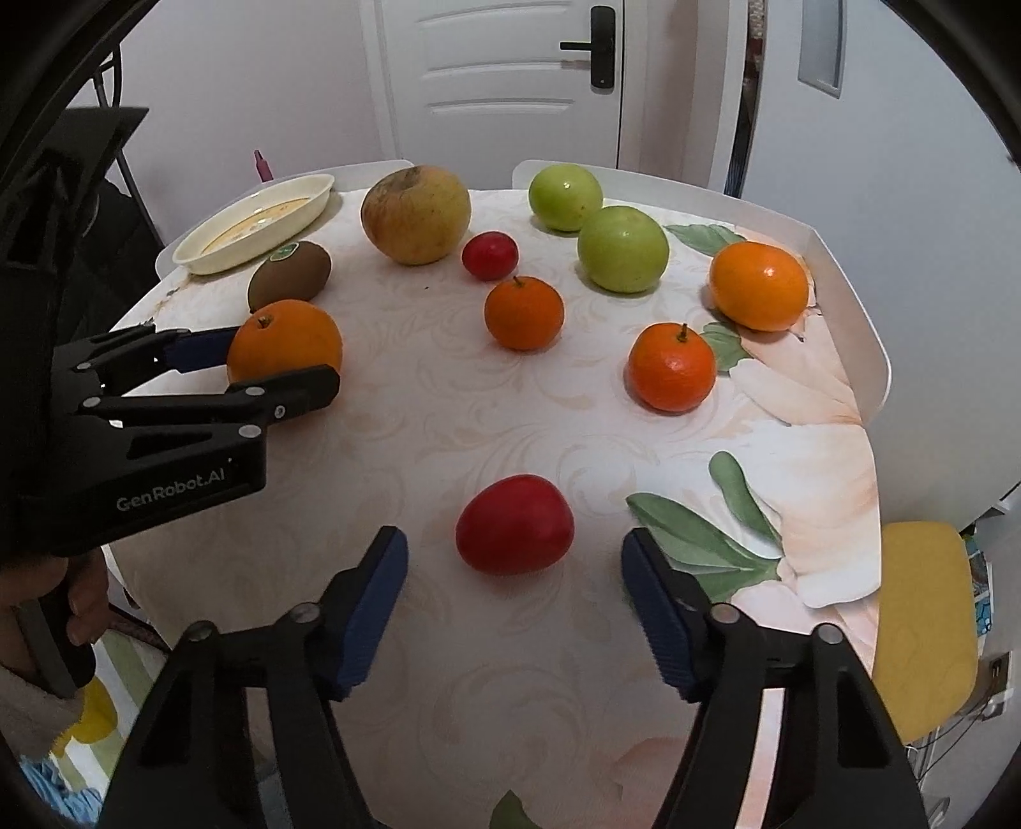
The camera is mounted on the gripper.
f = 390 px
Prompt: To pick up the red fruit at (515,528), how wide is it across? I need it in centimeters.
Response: My estimate is 3.4 cm.

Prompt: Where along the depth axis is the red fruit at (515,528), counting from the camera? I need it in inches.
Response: It's 4.1 in away.

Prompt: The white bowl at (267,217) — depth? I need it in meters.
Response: 0.345 m from the camera.

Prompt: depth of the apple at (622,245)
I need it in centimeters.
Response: Looks like 18.0 cm.

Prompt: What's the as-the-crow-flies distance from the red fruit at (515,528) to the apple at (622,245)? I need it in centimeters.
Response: approx 15.6 cm

